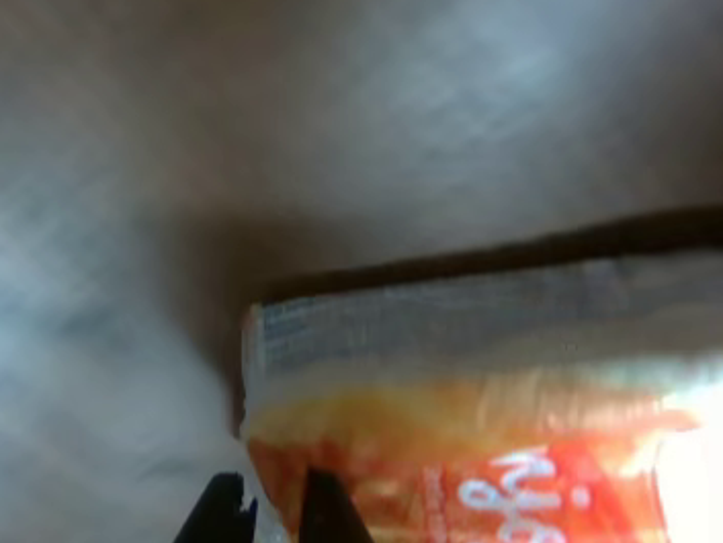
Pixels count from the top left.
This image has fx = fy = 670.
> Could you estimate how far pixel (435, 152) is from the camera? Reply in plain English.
About 8.8 centimeters.
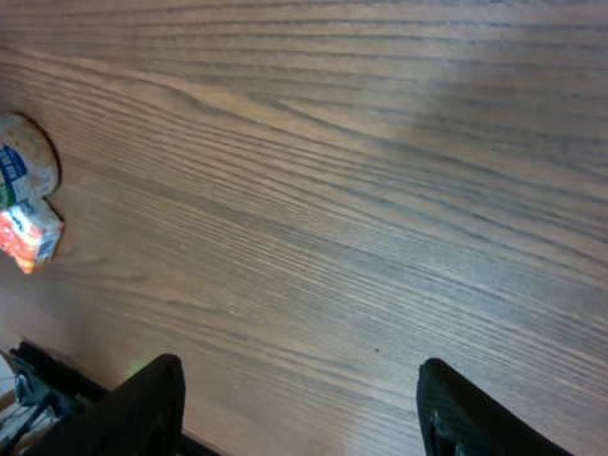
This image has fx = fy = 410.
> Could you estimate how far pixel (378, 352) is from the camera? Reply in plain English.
About 25.5 centimeters.
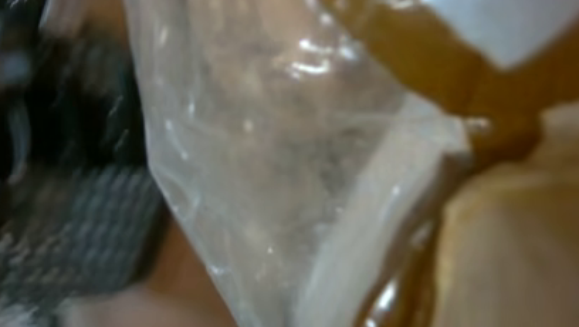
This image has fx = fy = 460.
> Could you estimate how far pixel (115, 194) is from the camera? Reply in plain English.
About 60.5 centimeters.
